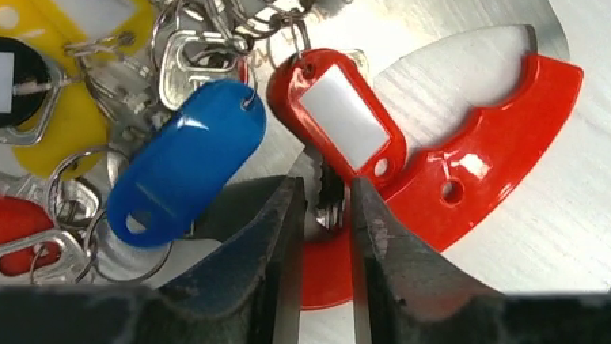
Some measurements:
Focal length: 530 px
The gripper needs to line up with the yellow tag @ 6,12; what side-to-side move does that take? left 3in
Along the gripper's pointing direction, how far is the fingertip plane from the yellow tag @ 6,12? 1in
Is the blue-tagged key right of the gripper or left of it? left
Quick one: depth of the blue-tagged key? 5in
